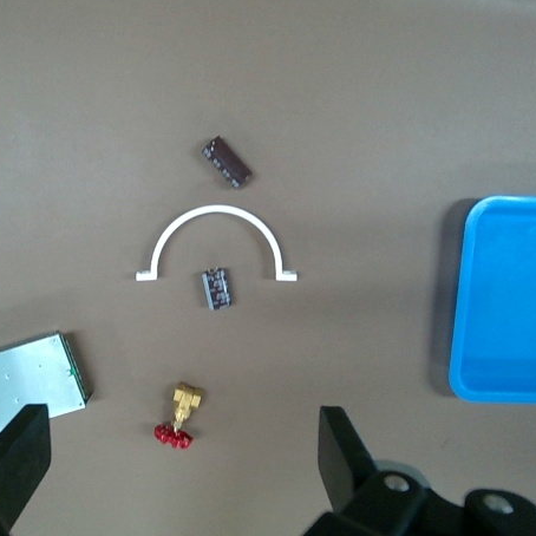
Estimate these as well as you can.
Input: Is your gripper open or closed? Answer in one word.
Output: Open
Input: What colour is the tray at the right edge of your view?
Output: Bright blue
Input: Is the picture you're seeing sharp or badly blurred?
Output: Fairly sharp
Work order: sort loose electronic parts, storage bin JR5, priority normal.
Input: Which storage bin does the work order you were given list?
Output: The work order lists storage bin JR5.
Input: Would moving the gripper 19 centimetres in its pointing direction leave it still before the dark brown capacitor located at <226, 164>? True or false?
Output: True.
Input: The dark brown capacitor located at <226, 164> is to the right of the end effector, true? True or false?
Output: True.
